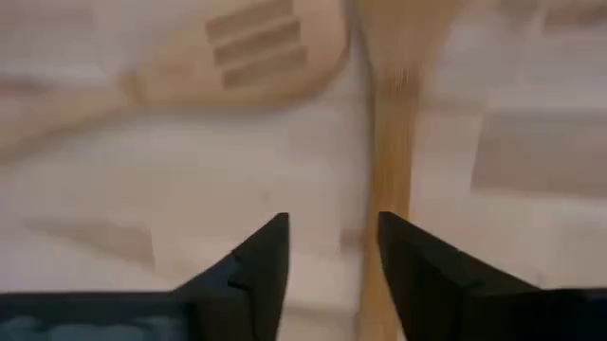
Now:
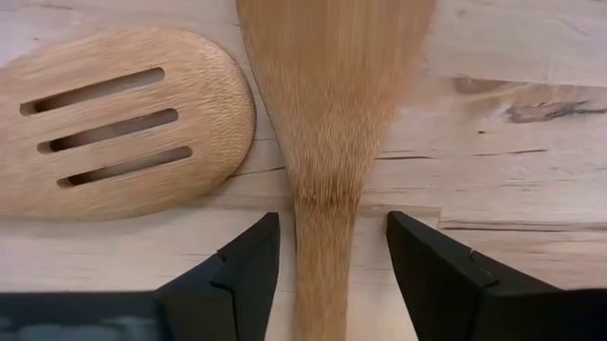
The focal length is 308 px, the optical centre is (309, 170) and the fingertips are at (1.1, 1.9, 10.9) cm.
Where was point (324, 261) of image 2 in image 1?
[395, 143]
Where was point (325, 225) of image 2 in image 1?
[397, 111]
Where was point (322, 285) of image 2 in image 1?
[393, 163]
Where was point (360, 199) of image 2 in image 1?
[423, 91]
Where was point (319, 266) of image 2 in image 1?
[391, 146]
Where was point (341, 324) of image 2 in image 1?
[407, 195]
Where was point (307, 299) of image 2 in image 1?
[381, 174]
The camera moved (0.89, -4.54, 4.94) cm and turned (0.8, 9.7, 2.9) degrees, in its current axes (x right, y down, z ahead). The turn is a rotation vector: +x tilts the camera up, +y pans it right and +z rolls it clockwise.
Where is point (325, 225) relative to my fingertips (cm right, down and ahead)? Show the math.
Match in image 1: (397, 111)
Lens distortion: small
With the camera's turn undone = (397, 111) rotated by (-0.8, -9.7, -2.9) degrees = (340, 114)
Disparity in y = 114 − 225 = -111 px
Pixels from centre = 114 − 170 = -56 px
Depth = (focal length × move down − pixels from centre × move ahead) ÷ disparity = (308 × (-4.54) − (-56) × 4.94) ÷ (-111) = (-1398.32 − (-276.64)) ÷ (-111) = -1121.68 ÷ (-111) = 10.1 cm
Right of the camera = (x − centre x) × depth ÷ focal length = (325 − 309) × 10.1 ÷ 308 = 0.5 cm
Down from the camera = (y − centre y) × depth ÷ focal length = (225 − 170) × 10.1 ÷ 308 = 1.8 cm
From the fingertips = (right, down, depth) − fingertips = (0.5, 1.8, 10.1) − (1.1, 1.9, 10.9) = (-0.6, -0.1, -0.8) cm
Between the fingers? yes
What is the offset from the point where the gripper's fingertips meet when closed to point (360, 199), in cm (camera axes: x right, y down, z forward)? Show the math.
Match in image 1: (423, 91)
Lens distortion: small
With the camera's turn undone = (423, 91) rotated by (-0.8, -9.7, -2.9) degrees = (363, 95)
Disparity in y = 95 − 199 = -104 px
Pixels from centre = 95 − 170 = -75 px
Depth = (focal length × move down − pixels from centre × move ahead) ÷ disparity = (308 × (-4.54) − (-75) × 4.94) ÷ (-104) = (-1398.32 − (-370.5)) ÷ (-104) = -1027.82 ÷ (-104) = 9.9 cm
Right of the camera = (x − centre x) × depth ÷ focal length = (360 − 309) × 9.9 ÷ 308 = 1.6 cm
Down from the camera = (y − centre y) × depth ÷ focal length = (199 − 170) × 9.9 ÷ 308 = 0.9 cm
From the fingertips = (right, down, depth) − fingertips = (1.6, 0.9, 9.9) − (1.1, 1.9, 10.9) = (0.5, -1.0, -1.0) cm
Between the fingers? maybe
